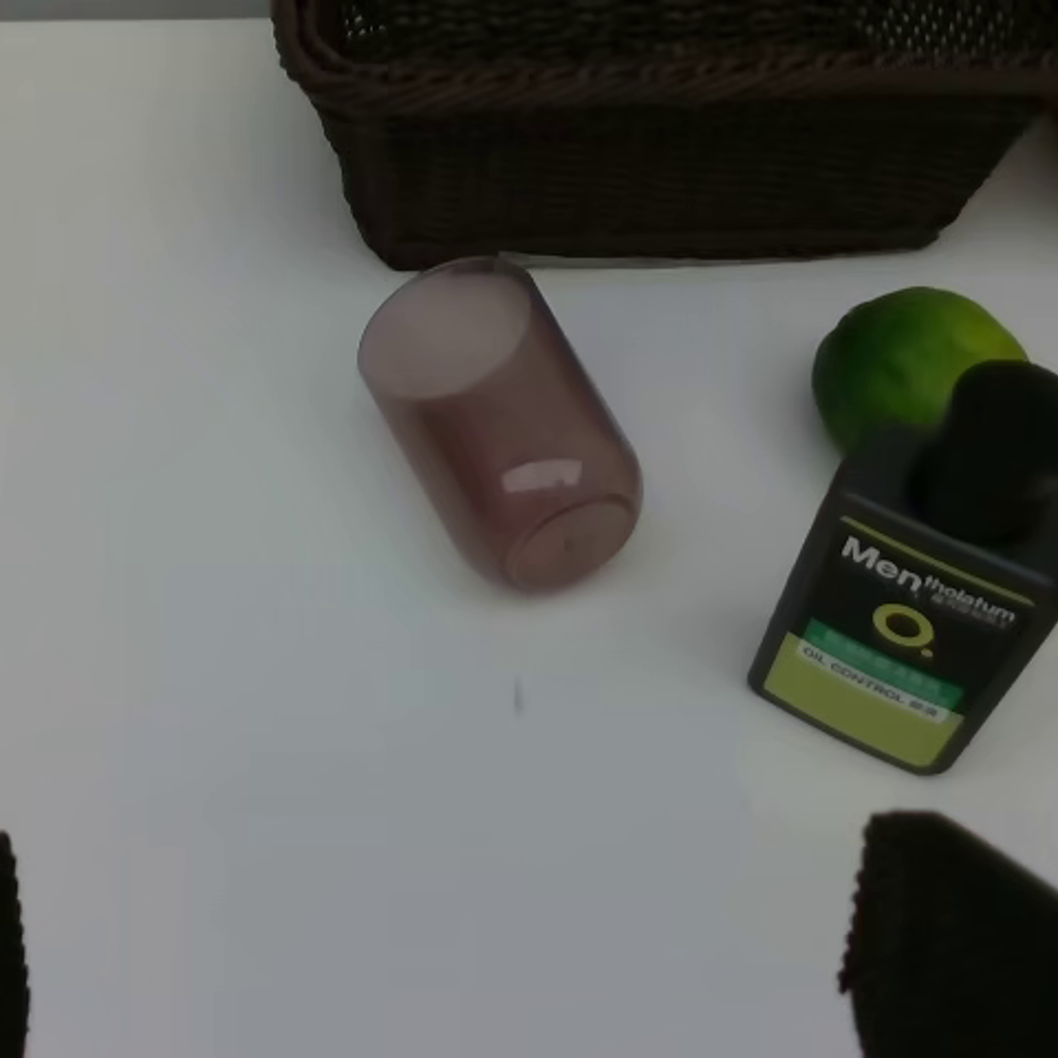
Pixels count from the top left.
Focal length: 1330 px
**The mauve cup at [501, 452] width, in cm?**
The mauve cup at [501, 452]: about 6.0cm.

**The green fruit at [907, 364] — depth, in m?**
It's about 0.440m away.

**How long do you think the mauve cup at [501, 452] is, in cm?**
close to 11.3cm

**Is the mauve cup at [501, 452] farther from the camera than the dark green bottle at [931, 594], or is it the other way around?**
The mauve cup is further.

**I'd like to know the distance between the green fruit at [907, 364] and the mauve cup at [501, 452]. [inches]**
That's roughly 5.6in.

